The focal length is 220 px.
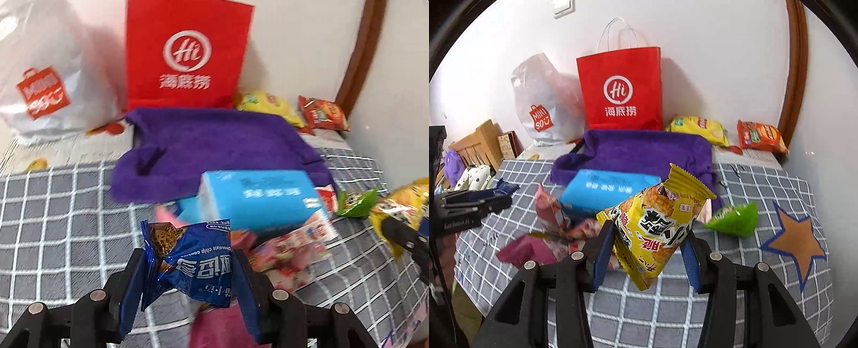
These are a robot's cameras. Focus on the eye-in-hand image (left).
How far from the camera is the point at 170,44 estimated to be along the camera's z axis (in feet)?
1.111

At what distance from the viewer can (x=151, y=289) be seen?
0.100m

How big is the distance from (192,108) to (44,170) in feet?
0.995

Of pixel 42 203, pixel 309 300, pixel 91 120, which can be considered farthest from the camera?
pixel 91 120

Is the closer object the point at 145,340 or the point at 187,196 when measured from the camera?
the point at 145,340

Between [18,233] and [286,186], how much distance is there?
363mm

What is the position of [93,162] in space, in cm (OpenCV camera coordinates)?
(-18.7, -2.2, 30.0)

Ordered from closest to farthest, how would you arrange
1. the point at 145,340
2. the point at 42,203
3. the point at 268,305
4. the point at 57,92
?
the point at 268,305 < the point at 145,340 < the point at 42,203 < the point at 57,92

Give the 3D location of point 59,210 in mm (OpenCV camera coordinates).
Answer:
(-208, 44, 233)

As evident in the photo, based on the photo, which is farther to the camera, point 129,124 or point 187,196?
point 129,124

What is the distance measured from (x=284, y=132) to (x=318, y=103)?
0.270 meters

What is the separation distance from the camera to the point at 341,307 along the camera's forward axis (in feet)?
0.201

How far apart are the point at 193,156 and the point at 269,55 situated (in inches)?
15.20

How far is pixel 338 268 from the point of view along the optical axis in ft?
0.841

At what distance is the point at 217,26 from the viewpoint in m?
0.332

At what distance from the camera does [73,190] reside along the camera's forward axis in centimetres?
26.0

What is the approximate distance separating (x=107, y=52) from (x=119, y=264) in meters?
0.435

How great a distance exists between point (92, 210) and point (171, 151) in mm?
167

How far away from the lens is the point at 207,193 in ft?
0.813

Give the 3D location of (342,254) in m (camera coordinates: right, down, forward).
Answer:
(0.201, 0.115, 0.274)

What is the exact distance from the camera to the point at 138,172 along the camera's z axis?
0.275 m

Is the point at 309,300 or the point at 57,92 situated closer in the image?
the point at 309,300

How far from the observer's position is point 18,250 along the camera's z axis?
0.576ft
